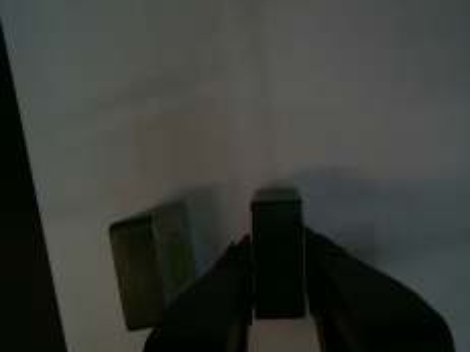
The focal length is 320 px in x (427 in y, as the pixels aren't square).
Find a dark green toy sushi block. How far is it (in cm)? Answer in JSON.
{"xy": [153, 253], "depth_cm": 13.4}
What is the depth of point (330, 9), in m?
0.15
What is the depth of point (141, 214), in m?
0.15
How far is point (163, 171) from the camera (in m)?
0.16
